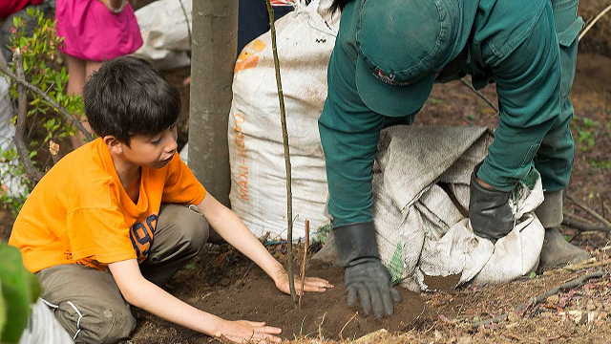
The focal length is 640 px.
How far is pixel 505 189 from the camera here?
90.1 inches

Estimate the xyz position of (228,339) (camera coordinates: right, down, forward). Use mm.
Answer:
(-234, 509, 1941)

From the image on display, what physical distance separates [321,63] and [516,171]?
90 cm

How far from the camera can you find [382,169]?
248 centimetres

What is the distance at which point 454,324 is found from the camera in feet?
6.66

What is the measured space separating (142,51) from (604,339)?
311 cm

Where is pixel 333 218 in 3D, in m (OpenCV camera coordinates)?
(0.10, 0.17, 2.38)

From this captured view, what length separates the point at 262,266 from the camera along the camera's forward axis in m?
2.34

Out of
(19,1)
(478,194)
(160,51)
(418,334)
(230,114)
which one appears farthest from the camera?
(160,51)

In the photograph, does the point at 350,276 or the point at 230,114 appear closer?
the point at 350,276

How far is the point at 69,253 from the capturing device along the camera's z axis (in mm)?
2152

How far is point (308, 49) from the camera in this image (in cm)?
261

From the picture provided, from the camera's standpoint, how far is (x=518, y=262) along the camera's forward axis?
2.33m

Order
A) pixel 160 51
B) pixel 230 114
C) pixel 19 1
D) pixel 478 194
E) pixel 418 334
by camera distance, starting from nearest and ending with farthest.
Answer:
pixel 418 334 < pixel 478 194 < pixel 230 114 < pixel 19 1 < pixel 160 51

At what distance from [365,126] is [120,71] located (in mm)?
821

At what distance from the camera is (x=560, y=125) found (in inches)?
91.3

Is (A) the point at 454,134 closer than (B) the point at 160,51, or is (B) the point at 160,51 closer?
(A) the point at 454,134

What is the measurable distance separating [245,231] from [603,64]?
4.32 metres

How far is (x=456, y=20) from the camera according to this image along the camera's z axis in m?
1.81

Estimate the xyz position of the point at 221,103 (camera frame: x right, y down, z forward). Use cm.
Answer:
(-37, -30, 277)

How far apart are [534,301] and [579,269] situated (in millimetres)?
362

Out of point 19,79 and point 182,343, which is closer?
point 182,343

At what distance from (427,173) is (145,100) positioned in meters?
1.09
